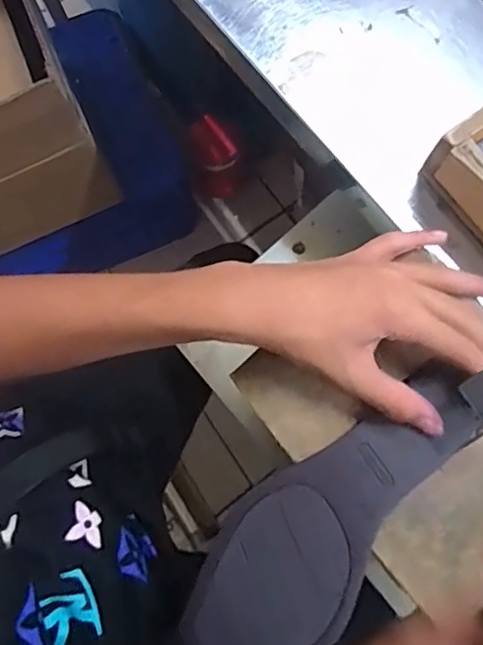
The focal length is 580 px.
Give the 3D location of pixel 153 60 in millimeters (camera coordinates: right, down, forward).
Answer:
(-192, -575, 1171)

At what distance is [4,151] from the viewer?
0.683m

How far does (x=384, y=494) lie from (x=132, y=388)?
277 millimetres

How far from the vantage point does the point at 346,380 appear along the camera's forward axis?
353mm

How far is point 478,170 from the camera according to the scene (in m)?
0.369

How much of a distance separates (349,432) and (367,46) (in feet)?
1.002

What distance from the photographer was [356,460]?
380 millimetres

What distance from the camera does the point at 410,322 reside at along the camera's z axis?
342 mm

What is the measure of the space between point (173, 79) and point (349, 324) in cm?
104.7

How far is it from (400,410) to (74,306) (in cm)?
20.4

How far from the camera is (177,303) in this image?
1.169 feet

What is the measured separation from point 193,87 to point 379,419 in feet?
3.432

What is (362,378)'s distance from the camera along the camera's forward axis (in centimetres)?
35.2

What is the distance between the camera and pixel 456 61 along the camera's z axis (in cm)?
45.4

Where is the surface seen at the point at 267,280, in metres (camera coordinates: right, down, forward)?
(0.016, -0.030, 0.357)

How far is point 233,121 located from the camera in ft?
4.142

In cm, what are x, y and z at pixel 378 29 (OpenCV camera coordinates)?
(11.7, -25.1, 45.3)
